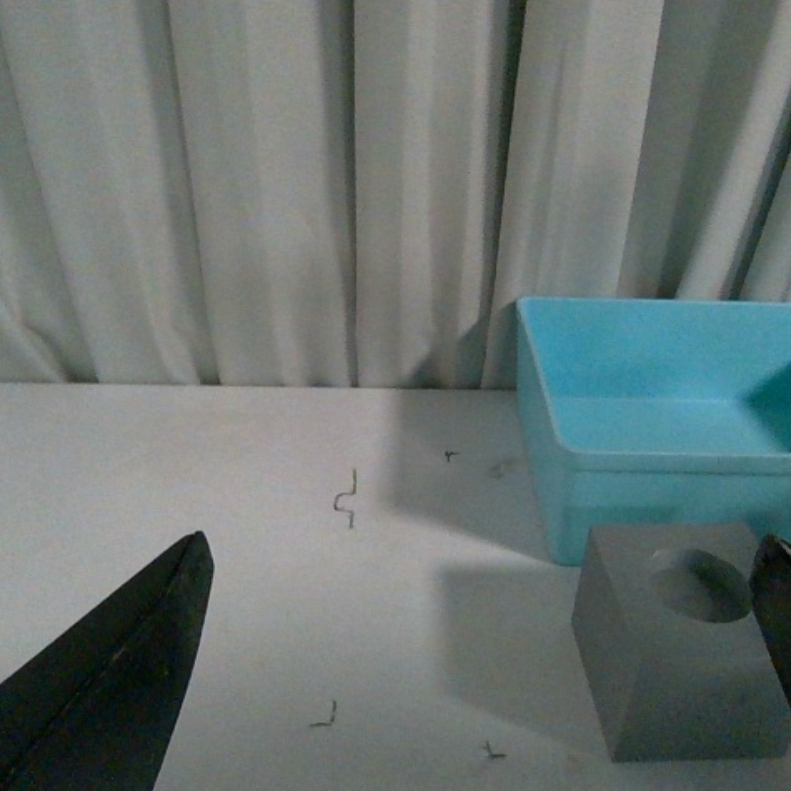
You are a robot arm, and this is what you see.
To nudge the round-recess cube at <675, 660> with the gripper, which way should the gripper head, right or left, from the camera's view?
Right.
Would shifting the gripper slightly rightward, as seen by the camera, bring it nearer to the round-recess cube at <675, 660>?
Yes.
